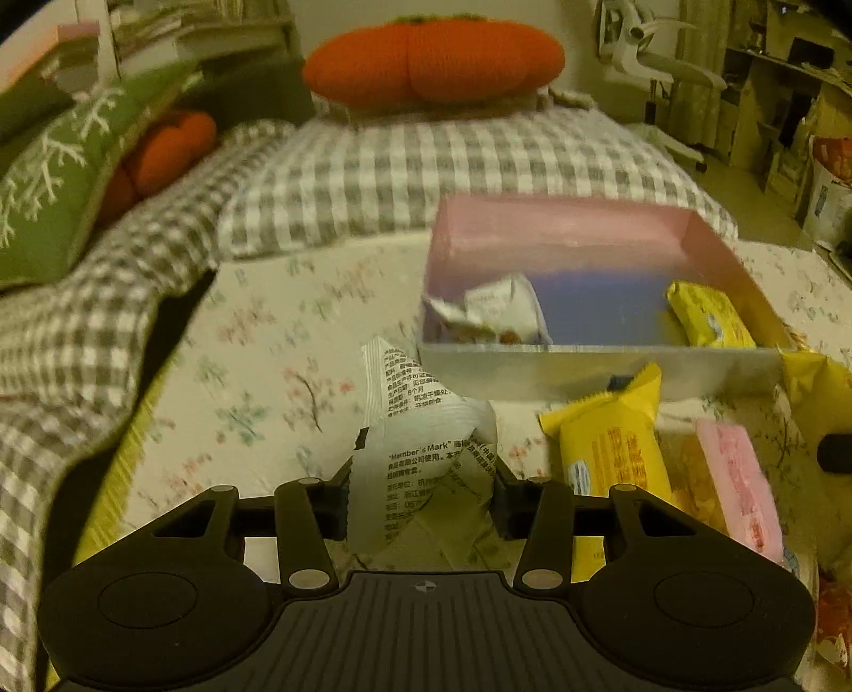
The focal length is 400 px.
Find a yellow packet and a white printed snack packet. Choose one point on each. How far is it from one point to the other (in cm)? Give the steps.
Yellow packet: pixel (708, 315), depth ≈ 22.4 cm
White printed snack packet: pixel (424, 464), depth ≈ 11.8 cm
Gap across the image ≈ 20.6 cm
Depth gap = 22.4 - 11.8 = 10.6 cm
Distance = √(gap across the image² + depth gap²) = √(20.6² + 10.6²) = 23.2 cm
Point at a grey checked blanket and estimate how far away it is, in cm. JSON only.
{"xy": [338, 181], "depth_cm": 34.8}
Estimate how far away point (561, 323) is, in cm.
27.3
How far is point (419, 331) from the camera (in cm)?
21.8
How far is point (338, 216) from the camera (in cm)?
35.6
